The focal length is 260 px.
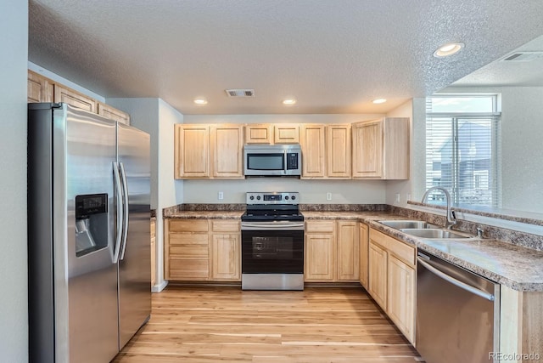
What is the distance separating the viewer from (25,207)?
140cm

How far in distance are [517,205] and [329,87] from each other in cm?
323

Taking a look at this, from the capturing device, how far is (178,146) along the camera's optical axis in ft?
12.0

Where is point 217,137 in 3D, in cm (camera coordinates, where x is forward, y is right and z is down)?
(365, -75, -61)

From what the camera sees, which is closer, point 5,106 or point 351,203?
point 5,106

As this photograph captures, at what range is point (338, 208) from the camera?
3.94m

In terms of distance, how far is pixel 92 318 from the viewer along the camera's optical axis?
64.8 inches

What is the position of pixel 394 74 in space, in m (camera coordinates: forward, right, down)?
(2.47, 1.16, -1.01)

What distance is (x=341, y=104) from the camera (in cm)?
344

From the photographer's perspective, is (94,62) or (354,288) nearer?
(94,62)

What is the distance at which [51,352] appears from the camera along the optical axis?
1459 mm

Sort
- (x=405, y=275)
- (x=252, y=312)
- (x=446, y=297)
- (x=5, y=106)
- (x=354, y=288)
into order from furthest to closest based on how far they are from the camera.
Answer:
1. (x=354, y=288)
2. (x=252, y=312)
3. (x=405, y=275)
4. (x=446, y=297)
5. (x=5, y=106)

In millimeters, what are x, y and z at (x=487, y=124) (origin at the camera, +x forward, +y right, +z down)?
(3750, 3092, -814)

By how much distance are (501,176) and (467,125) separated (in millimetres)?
844

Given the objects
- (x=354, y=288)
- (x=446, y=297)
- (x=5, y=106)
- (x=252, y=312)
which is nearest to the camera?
(x=5, y=106)

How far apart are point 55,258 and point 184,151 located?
7.74 ft

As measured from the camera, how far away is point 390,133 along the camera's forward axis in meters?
3.29

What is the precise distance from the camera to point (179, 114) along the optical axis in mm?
3838

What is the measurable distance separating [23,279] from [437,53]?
3118 millimetres

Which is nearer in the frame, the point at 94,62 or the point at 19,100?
the point at 19,100

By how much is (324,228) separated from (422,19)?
238cm

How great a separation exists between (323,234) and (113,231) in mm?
2368

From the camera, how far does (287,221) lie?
3301 mm
